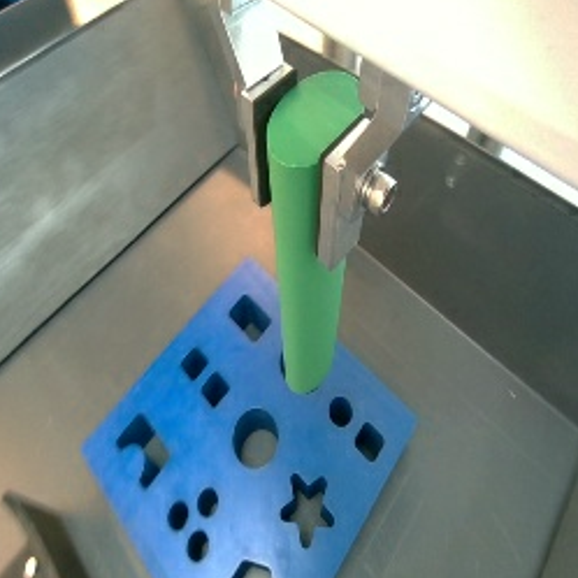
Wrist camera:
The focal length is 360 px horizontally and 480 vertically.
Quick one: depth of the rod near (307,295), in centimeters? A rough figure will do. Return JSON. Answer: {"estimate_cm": 16}
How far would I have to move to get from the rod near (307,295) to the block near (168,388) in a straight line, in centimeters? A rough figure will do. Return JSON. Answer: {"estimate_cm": 25}
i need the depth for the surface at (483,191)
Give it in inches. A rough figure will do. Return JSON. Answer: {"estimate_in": 14}
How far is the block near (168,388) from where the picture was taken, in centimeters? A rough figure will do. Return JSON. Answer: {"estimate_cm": 36}
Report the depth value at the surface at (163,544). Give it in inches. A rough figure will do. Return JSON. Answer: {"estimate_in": 12}
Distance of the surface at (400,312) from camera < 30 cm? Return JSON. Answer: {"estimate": false}
